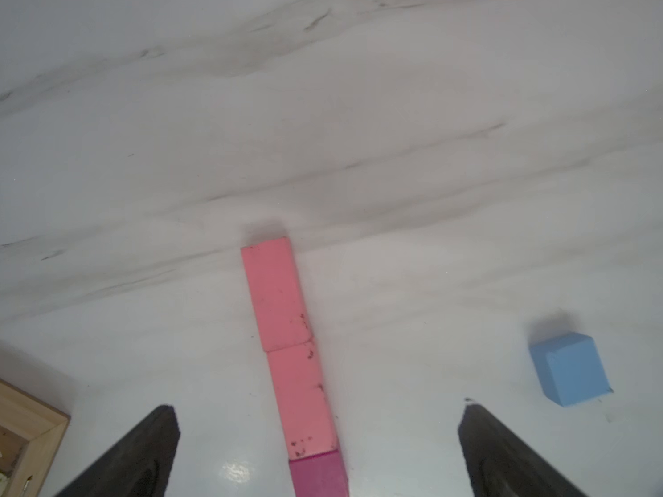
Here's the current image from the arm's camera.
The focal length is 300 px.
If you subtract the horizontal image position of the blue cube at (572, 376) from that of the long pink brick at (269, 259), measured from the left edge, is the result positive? No.
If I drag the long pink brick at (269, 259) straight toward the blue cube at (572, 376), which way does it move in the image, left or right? Right.
